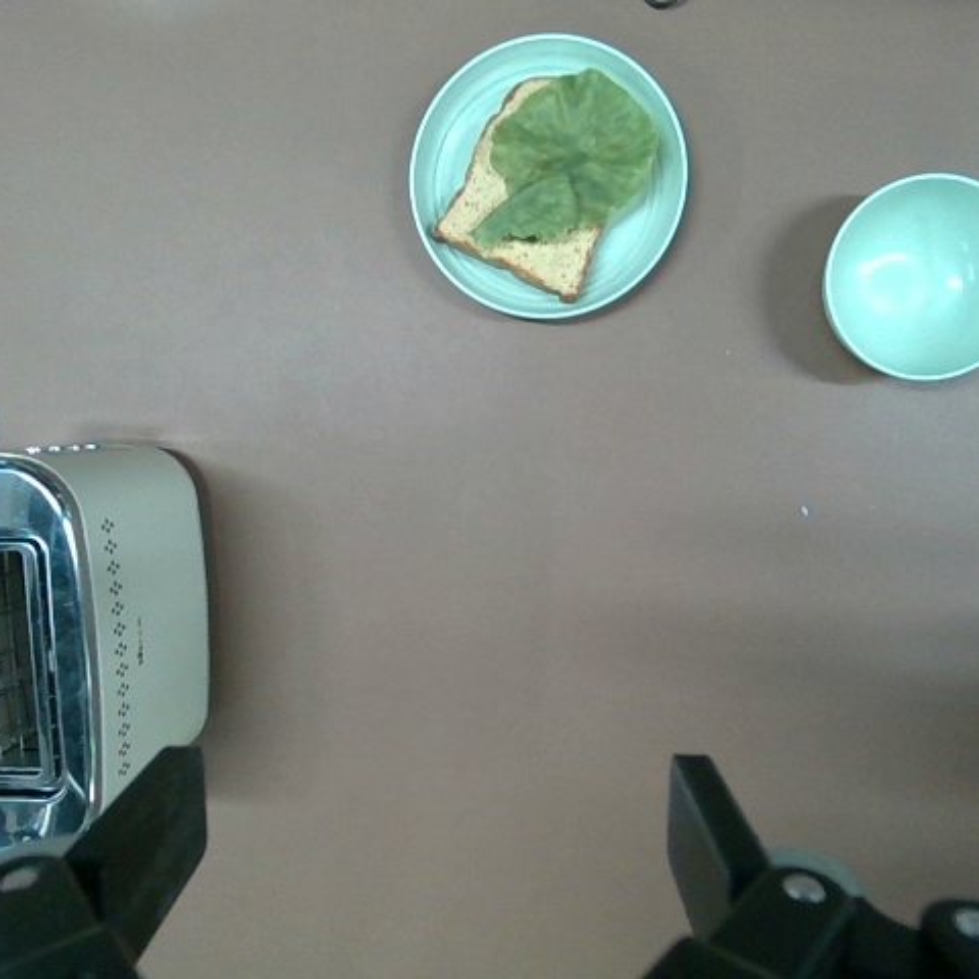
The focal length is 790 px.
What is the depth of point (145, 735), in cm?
53.5
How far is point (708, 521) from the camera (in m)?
0.600
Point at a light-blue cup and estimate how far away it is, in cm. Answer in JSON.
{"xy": [933, 266], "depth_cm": 55.4}
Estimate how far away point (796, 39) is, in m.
0.561
